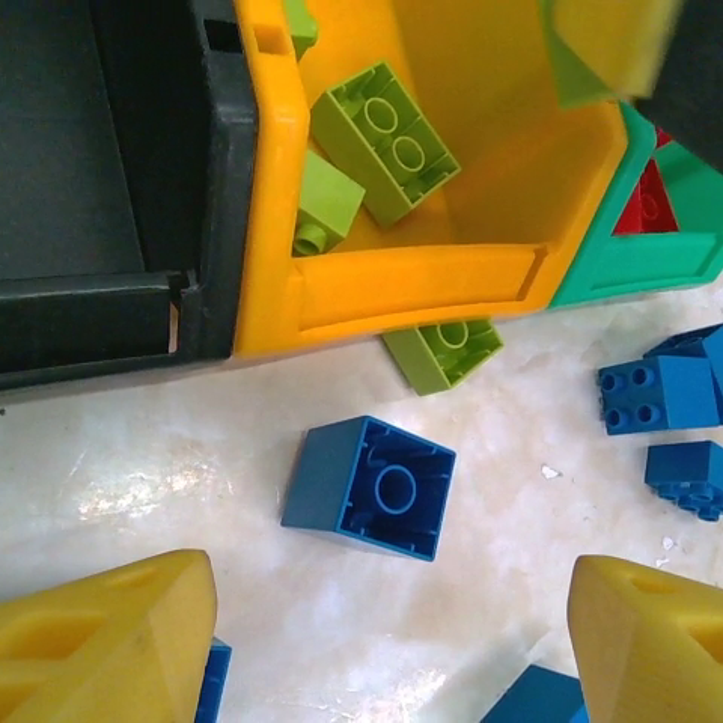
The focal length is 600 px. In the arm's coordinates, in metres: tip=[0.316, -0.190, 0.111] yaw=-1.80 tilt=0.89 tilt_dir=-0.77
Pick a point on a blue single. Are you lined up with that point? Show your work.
Blue single: pixel (707, 479)
Spot straight below the gripper: (211, 558)
Gap right in the image ≈ 0.200 m
Gap up in the image ≈ 0.031 m
Image right, in the arm's axes = (cos(yaw), sin(yaw)) = (cos(-1.80), sin(-1.80)) = (-0.227, -0.974)
Image up, in the arm's axes = (-sin(yaw), cos(yaw)) = (0.974, -0.227)
Move = gap right * image right + gap up * image up = 0.200 * (-0.227, -0.974) + 0.031 * (0.974, -0.227) = (-0.015, -0.202) m
Target = tip + move = (0.316, -0.190) + (-0.015, -0.202) = (0.301, -0.392) m
Length of the move = sqrt((-0.015)^2 + (-0.202)^2) = 0.203 m
Lined up (within 0.02 m)? 0.203 >= 0.02, so no
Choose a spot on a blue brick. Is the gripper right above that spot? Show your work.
Blue brick: pixel (368, 485)
Spot straight below the gripper: (211, 558)
Gap right in the image ≈ 0.032 m
Gap up in the image ≈ 0.021 m
Image right, in the arm's axes = (cos(yaw), sin(yaw)) = (cos(-1.80), sin(-1.80)) = (-0.227, -0.974)
Image up, in the arm's axes = (-sin(yaw), cos(yaw)) = (0.974, -0.227)
Move = gap right * image right + gap up * image up = 0.032 * (-0.227, -0.974) + 0.021 * (0.974, -0.227) = (0.013, -0.036) m
Target = tip + move = (0.316, -0.190) + (0.013, -0.036) = (0.329, -0.226) m
Length of the move = sqrt(0.013^2 + (-0.036)^2) = 0.038 m
Lined up (within 0.02 m)? 0.038 >= 0.02, so no
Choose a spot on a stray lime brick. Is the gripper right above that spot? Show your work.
Stray lime brick: pixel (443, 350)
Spot straight below the gripper: (211, 558)
Gap right in the image ≈ 0.068 m
Gap up in the image ≈ 0.069 m
Image right, in the arm's axes = (cos(yaw), sin(yaw)) = (cos(-1.80), sin(-1.80)) = (-0.227, -0.974)
Image up, in the arm's axes = (-sin(yaw), cos(yaw)) = (0.974, -0.227)
Move = gap right * image right + gap up * image up = 0.068 * (-0.227, -0.974) + 0.069 * (0.974, -0.227) = (0.052, -0.082) m
Target = tip + move = (0.316, -0.190) + (0.052, -0.082) = (0.368, -0.272) m
Length of the move = sqrt(0.052^2 + (-0.082)^2) = 0.097 m
Lined up (within 0.02 m)? 0.097 >= 0.02, so no
